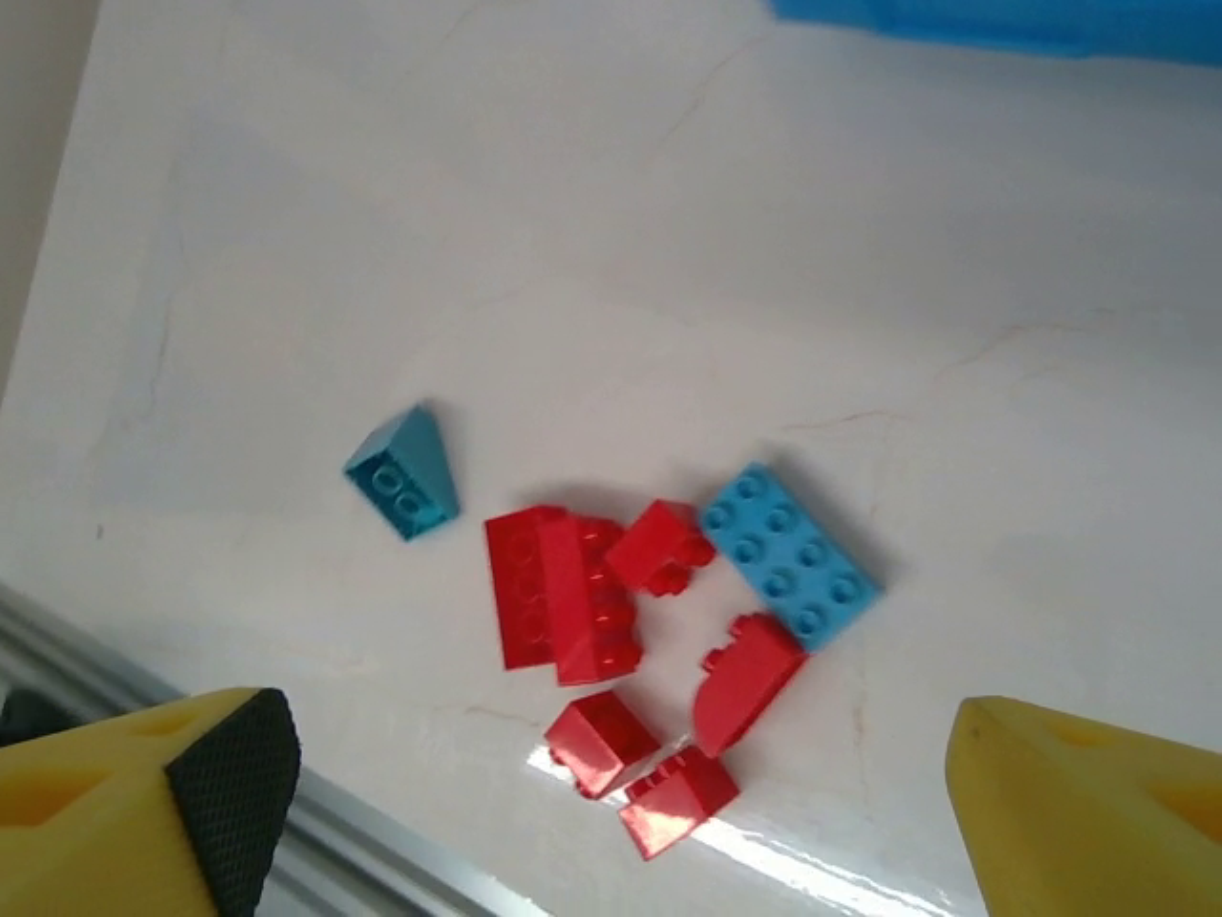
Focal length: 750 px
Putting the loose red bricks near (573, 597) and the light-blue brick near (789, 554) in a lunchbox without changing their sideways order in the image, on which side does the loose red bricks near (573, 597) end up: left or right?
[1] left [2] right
1
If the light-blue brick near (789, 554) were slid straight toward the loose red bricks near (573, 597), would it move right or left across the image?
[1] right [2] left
2
